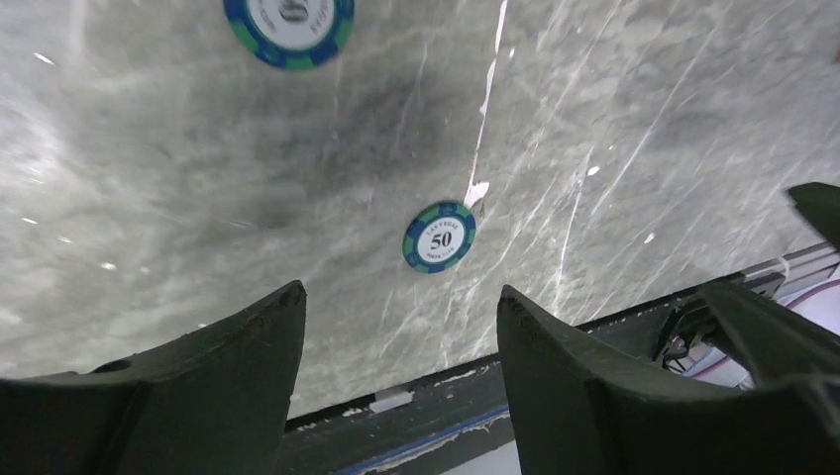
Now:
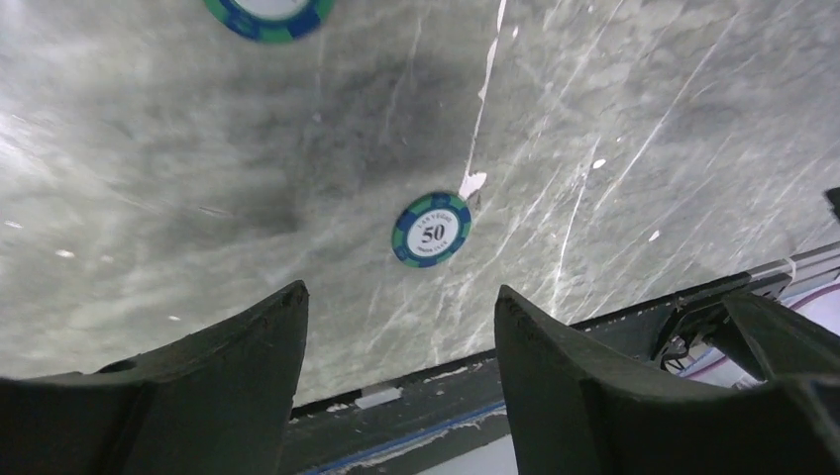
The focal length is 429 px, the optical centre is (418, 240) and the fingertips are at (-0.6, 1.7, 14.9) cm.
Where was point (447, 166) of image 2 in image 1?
[452, 177]
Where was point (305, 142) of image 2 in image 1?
[324, 159]
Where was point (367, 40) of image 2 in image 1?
[379, 64]
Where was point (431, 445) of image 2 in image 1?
[442, 449]
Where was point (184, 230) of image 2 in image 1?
[214, 241]
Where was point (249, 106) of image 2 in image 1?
[274, 127]
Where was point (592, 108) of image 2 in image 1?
[585, 119]
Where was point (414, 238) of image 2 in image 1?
[424, 245]
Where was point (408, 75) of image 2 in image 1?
[416, 95]
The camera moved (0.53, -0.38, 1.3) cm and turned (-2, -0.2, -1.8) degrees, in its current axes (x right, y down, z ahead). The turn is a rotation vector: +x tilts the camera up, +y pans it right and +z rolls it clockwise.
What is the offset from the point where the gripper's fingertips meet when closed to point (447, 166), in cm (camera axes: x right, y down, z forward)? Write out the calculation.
Same point in image 1: (452, 177)
Lens distortion: small
Corrected for the turn = (452, 177) rotated by (2, 0.2, 1.8) degrees = (456, 163)
Shift in x = 456 - 447 = 9 px, too small to triangulate
Depth ≈ 18.4 cm
Right of the camera = (x - centre x) · depth / focal length = (447 - 418) · 18.4 / 429 = 1.2 cm
Down from the camera = (y - centre y) · depth / focal length = (166 - 240) · 18.4 / 429 = -3.2 cm
Offset = (right, down, depth) - fingertips = (1.2, -3.2, 18.4) - (-0.6, 1.7, 14.9) = (1.8, -4.9, 3.5) cm
Would closing now pinch that exact spot? no
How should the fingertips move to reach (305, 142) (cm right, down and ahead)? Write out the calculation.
Same point in image 1: (324, 159)
Lens distortion: small
Corrected for the turn = (324, 159) rotated by (2, 0.2, 1.8) degrees = (328, 141)
Shift in x = 328 - 305 = 23 px
Pixels from centre = 328 - 418 = -90 px
Depth = (focal length · move right - pixels from centre · move ahead) / shift = (429 · 0.53 - (-90) · 1.3) / 23 = (227.37 - (-117)) / 23 = 344.37 / 23 = 15.0 cm
Right of the camera = (x - centre x) · depth / focal length = (305 - 418) · 15.0 / 429 = -4.0 cm
Down from the camera = (y - centre y) · depth / focal length = (142 - 240) · 15.0 / 429 = -3.4 cm
Offset = (right, down, depth) - fingertips = (-4.0, -3.4, 15.0) - (-0.6, 1.7, 14.9) = (-3.4, -5.1, 0.1) cm
Would closing now pinch that exact spot? no
